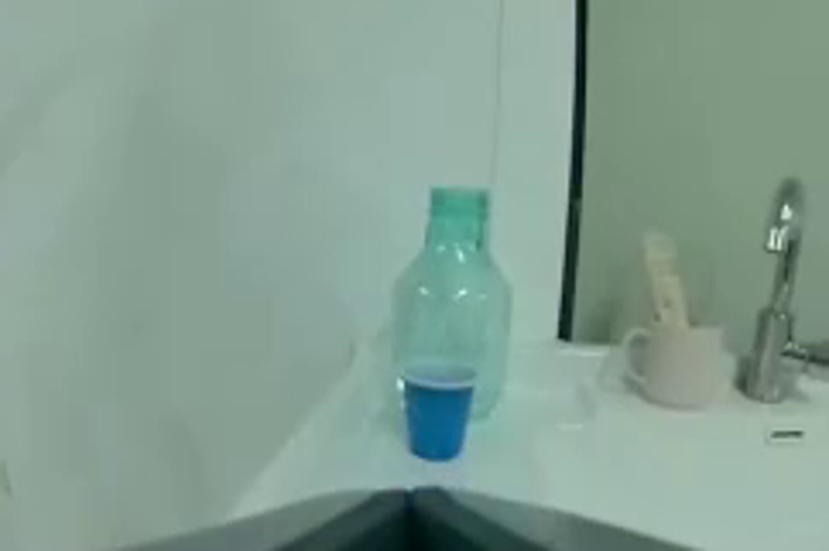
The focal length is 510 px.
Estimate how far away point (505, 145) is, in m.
0.627
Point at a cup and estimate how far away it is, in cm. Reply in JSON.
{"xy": [683, 364], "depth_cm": 50.5}
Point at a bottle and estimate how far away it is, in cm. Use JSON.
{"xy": [453, 296], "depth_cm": 50.7}
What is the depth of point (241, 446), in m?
0.736
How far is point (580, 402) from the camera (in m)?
0.562
